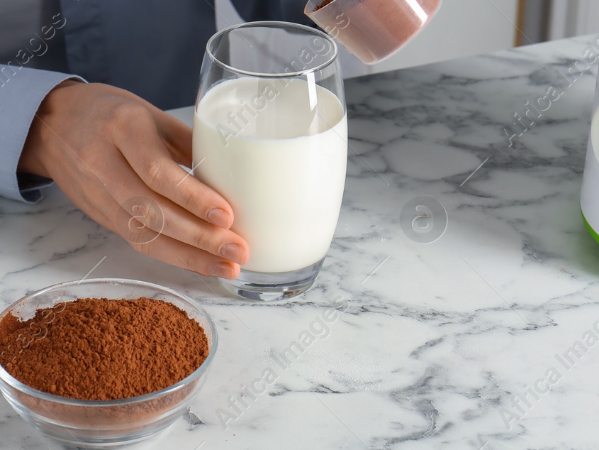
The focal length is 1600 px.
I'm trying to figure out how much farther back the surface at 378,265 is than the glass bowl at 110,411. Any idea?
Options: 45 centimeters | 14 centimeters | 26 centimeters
14 centimeters
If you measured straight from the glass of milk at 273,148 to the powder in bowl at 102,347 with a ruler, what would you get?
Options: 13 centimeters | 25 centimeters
13 centimeters
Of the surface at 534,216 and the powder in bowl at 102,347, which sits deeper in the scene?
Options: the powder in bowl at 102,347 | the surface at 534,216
the surface at 534,216
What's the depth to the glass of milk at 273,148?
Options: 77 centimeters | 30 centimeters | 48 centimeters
77 centimeters
